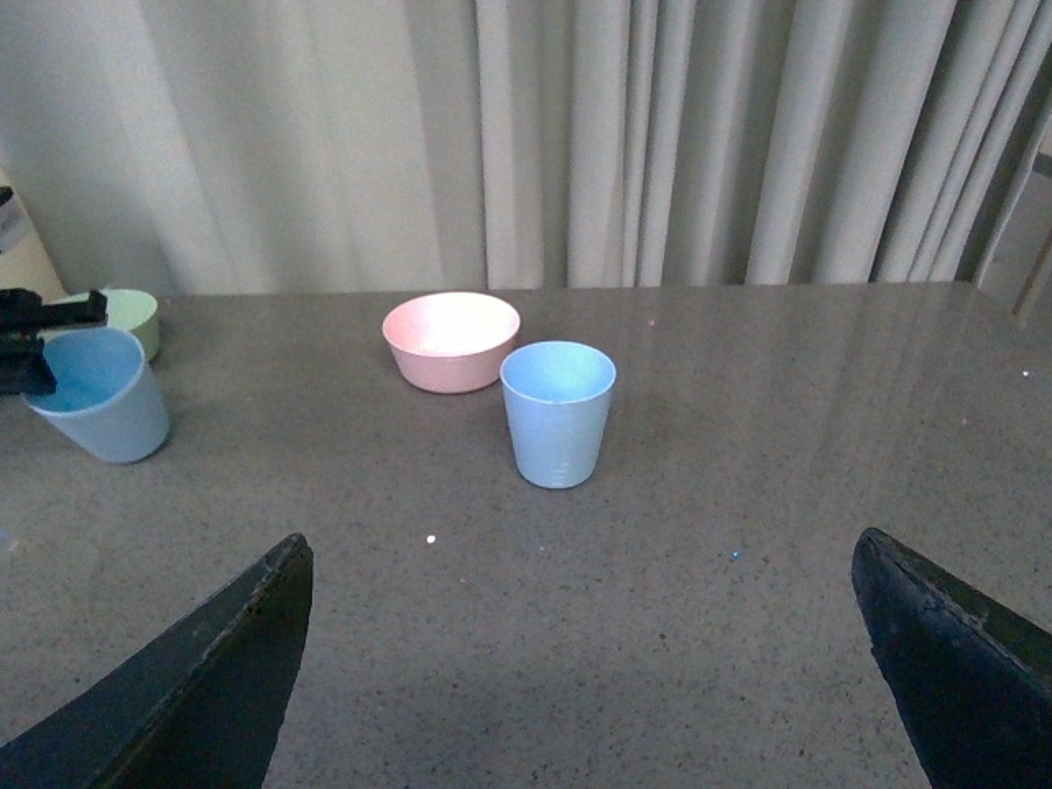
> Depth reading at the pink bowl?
62.0 cm.
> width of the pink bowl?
11.2 cm.
